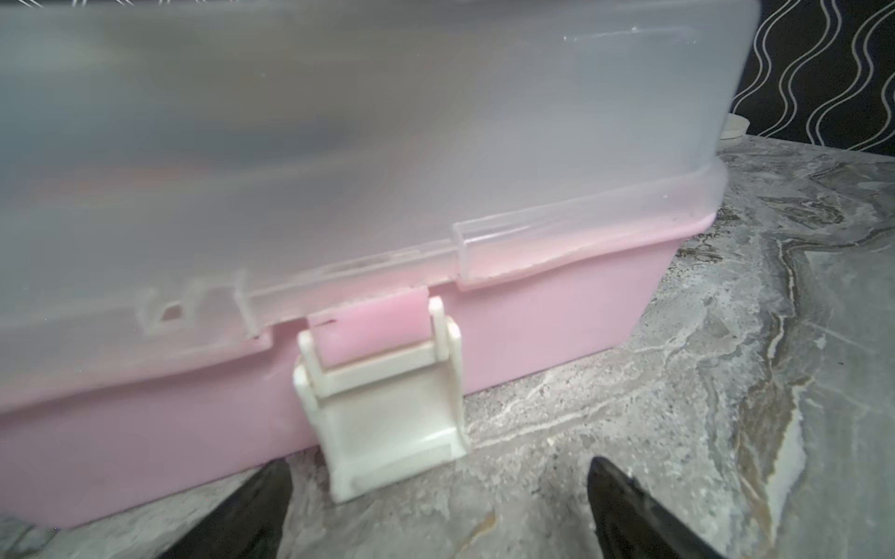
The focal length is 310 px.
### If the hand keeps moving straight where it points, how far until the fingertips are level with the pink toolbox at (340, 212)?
Close to 0.9 centimeters.

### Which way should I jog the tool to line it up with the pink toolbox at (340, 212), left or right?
left

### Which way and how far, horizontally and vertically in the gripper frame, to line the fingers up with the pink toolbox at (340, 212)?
It's 2.4 centimeters left and 6.5 centimeters up in the gripper's frame.

